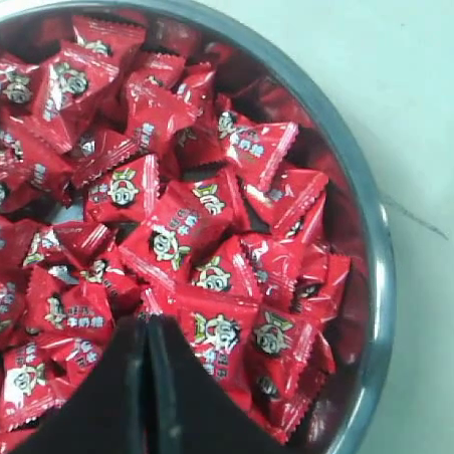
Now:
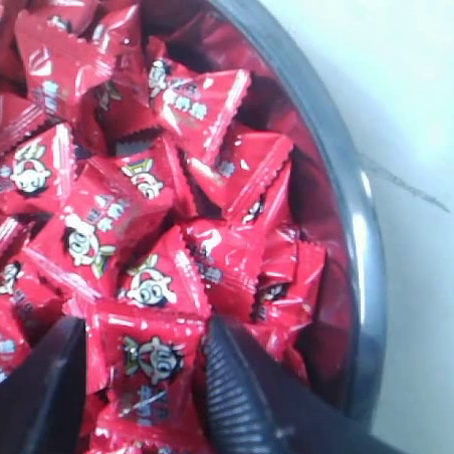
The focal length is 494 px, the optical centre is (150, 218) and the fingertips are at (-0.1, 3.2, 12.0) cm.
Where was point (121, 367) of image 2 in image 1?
[192, 336]
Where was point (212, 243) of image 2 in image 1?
[261, 251]
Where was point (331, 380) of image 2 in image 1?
[350, 364]
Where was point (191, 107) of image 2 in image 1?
[251, 148]
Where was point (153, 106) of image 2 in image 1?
[221, 145]
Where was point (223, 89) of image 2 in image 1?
[277, 136]
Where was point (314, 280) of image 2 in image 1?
[341, 283]
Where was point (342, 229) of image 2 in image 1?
[363, 245]
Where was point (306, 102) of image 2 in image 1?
[341, 149]
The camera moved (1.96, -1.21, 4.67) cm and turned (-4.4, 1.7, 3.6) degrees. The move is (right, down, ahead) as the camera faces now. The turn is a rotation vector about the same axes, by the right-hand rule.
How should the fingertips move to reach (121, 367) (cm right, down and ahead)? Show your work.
Same point in image 1: (192, 336)
Lens distortion: small
Corrected for the turn = (192, 336) rotated by (4.4, -1.7, -3.6) degrees = (183, 294)
Disparity in y = 294 − 367 = -73 px
Pixels from centre = 294 − 218 = 76 px
Depth = (focal length × move down − pixels from centre × move ahead) / disparity = (494 × (-1.21) − 76 × 4.67) / (-73) = (-597.74 − 354.92) / (-73) = -952.66 / (-73) = 13.1 cm
Right of the camera = (x − centre x) × depth / focal length = (121 − 150) × 13.1 / 494 = -0.8 cm
Down from the camera = (y − centre y) × depth / focal length = (367 − 218) × 13.1 / 494 = 4.0 cm
Offset = (right, down, depth) − fingertips = (-0.8, 4.0, 13.1) − (-0.1, 3.2, 12.0) = (-0.7, 0.8, 1.1) cm
Between the fingers? maybe
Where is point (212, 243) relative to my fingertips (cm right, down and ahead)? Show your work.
Same point in image 1: (261, 251)
Lens distortion: small
Corrected for the turn = (261, 251) rotated by (4.4, -1.7, -3.6) degrees = (246, 206)
Disparity in y = 206 − 243 = -37 px
Pixels from centre = 206 − 218 = -12 px
Depth = (focal length × move down − pixels from centre × move ahead) / disparity = (494 × (-1.21) − (-12) × 4.67) / (-37) = (-597.74 − (-56.04)) / (-37) = -541.7 / (-37) = 14.6 cm
Right of the camera = (x − centre x) × depth / focal length = (212 − 150) × 14.6 / 494 = 1.8 cm
Down from the camera = (y − centre y) × depth / focal length = (243 − 218) × 14.6 / 494 = 0.7 cm
Offset = (right, down, depth) − fingertips = (1.8, 0.7, 14.6) − (-0.1, 3.2, 12.0) = (1.9, -2.5, 2.6) cm
Between the fingers? no
